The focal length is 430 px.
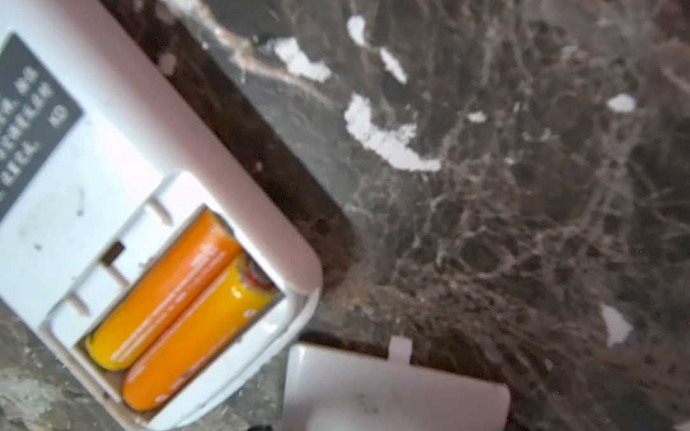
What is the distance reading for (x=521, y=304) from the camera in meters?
0.086

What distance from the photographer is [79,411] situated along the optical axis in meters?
0.121

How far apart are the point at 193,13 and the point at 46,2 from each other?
2.3 centimetres

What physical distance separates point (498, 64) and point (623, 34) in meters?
0.022

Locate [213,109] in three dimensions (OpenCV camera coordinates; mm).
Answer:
(-27, -21, 91)

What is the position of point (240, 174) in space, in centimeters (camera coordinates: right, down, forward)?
(-1.9, -0.7, 8.3)

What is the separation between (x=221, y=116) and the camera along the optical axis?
91 mm

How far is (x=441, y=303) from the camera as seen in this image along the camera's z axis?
0.295 feet

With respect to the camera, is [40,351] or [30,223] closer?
[30,223]

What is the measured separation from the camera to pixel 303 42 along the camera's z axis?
84 mm

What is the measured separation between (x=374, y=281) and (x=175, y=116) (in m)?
0.049

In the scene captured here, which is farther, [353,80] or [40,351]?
[40,351]

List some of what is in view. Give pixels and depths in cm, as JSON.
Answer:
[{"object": "white battery cover", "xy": [397, 405], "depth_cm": 8.8}]

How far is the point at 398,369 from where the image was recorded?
87mm

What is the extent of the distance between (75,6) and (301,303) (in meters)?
0.063

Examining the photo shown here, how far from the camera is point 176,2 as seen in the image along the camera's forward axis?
3.45 inches

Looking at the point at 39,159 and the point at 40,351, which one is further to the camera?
the point at 40,351

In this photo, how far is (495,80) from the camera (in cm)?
7.7
